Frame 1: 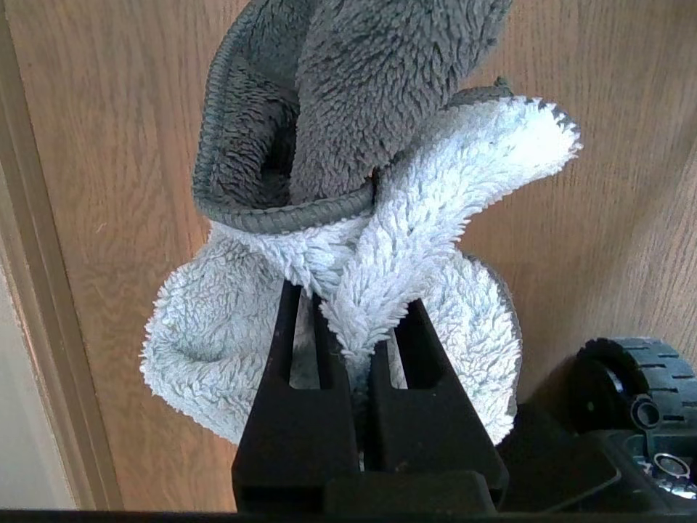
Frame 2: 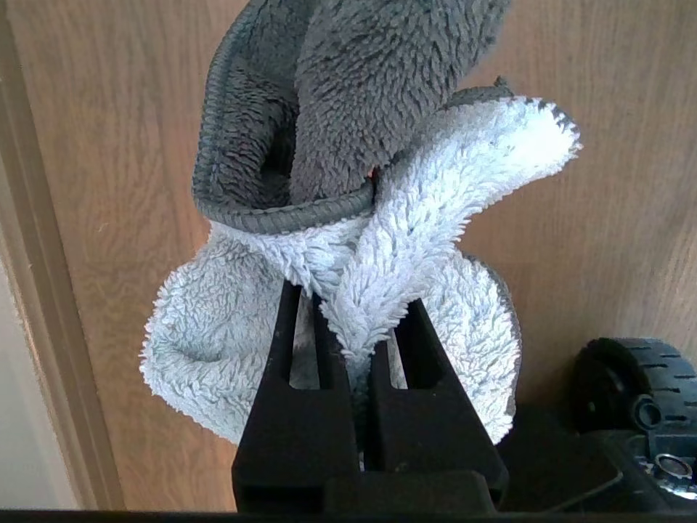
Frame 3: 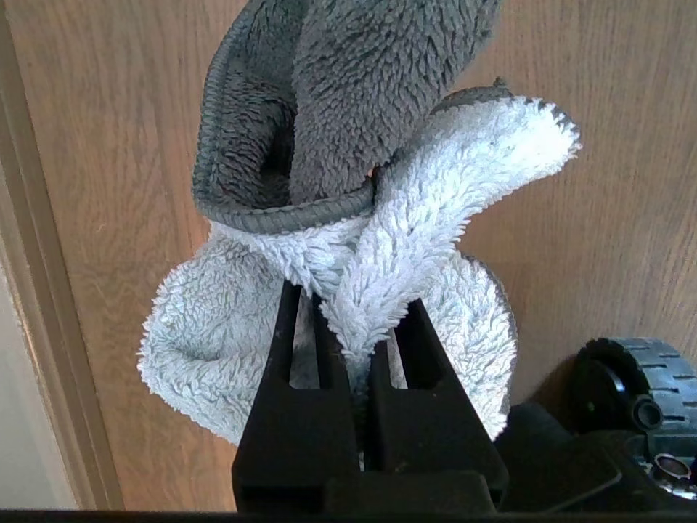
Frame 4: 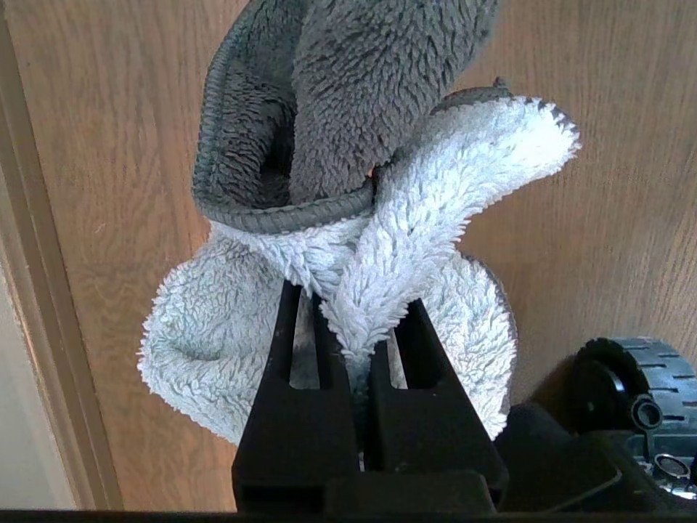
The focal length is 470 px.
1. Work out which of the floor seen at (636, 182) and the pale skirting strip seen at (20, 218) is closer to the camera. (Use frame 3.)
the pale skirting strip
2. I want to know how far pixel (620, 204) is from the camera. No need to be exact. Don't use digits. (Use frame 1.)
five hundred millimetres
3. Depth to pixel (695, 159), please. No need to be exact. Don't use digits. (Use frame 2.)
four hundred eighty-seven millimetres
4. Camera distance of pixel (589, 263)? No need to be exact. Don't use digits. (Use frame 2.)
five hundred twenty-two millimetres
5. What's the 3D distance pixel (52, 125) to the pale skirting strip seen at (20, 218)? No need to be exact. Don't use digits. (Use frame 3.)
ninety-five millimetres
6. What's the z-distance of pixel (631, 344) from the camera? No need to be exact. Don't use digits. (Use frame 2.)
four hundred ninety-six millimetres
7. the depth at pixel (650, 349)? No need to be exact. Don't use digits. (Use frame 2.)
four hundred eighty-seven millimetres
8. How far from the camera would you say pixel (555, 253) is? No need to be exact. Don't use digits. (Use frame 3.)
five hundred fifteen millimetres
